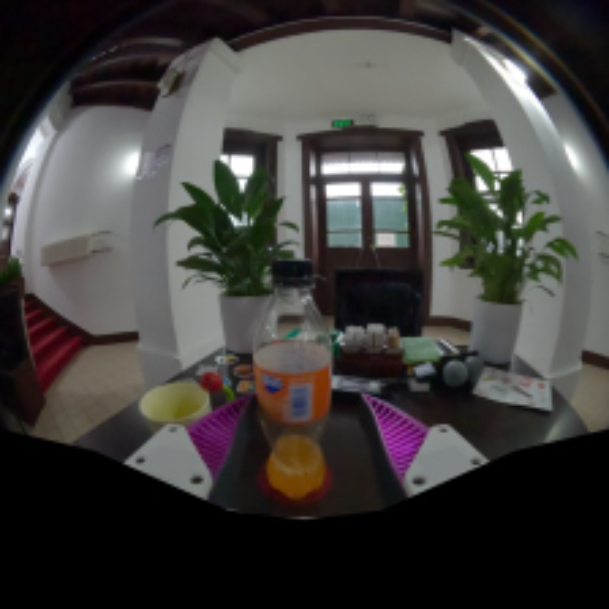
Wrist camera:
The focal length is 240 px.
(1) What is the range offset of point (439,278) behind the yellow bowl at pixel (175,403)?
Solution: Around 265 centimeters
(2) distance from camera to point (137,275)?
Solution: Around 118 centimeters
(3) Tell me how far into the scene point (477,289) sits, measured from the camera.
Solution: Around 272 centimeters
